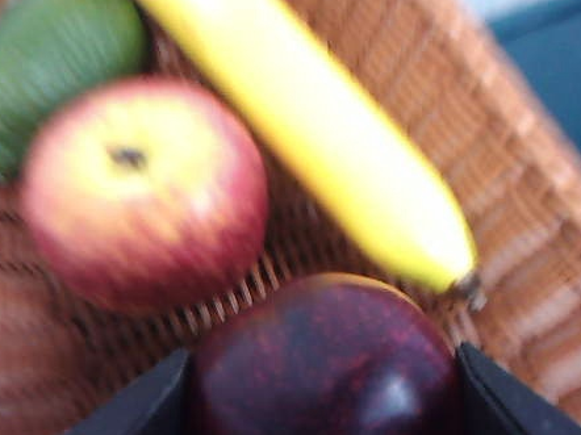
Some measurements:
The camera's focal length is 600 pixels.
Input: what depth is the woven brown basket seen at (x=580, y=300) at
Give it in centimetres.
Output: 17.1 cm
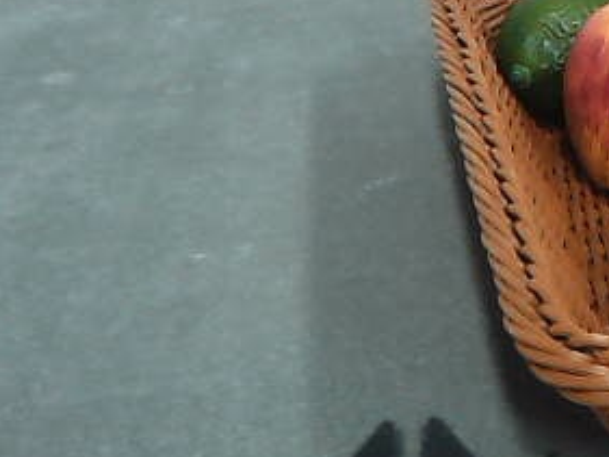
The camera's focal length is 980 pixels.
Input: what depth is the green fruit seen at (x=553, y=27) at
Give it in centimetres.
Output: 38.3 cm
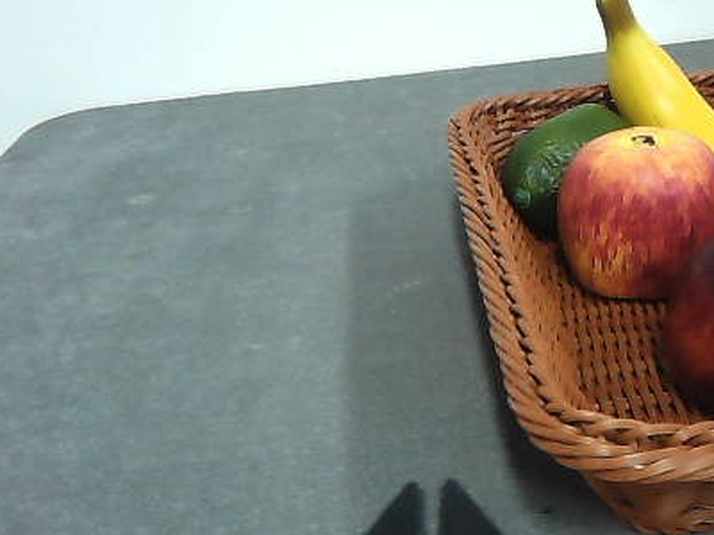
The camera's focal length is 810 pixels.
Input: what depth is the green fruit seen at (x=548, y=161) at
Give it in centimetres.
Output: 38.8 cm
